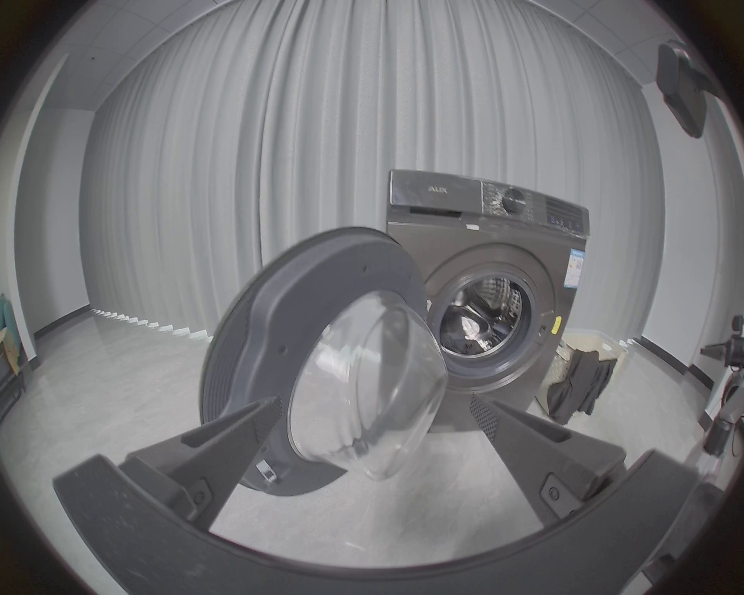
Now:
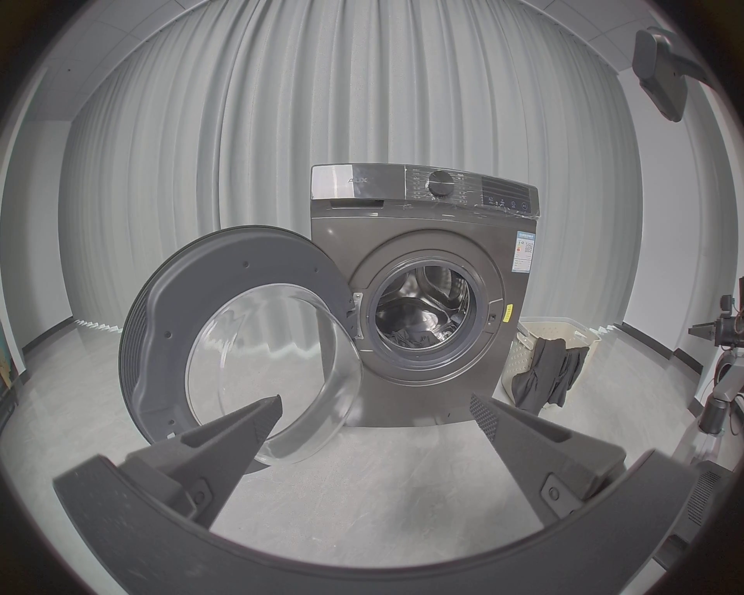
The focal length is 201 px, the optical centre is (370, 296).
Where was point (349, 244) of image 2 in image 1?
[425, 252]
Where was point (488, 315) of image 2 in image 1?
[539, 327]
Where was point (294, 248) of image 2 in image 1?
[399, 254]
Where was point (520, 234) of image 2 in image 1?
[573, 251]
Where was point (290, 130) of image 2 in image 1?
[338, 131]
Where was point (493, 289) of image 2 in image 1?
[546, 302]
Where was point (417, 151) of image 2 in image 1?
[464, 162]
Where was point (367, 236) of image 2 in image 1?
[443, 245]
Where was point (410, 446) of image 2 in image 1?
[454, 452]
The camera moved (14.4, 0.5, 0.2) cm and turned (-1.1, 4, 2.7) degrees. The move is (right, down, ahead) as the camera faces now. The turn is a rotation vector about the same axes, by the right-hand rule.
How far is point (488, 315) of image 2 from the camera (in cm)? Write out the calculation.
In image 1: (539, 327)
Lens distortion: too large to triangulate
Depth by eye ≈ 53.9 cm
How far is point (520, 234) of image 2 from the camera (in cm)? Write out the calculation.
In image 1: (573, 251)
Lens distortion: too large to triangulate
Depth by eye ≈ 45.4 cm
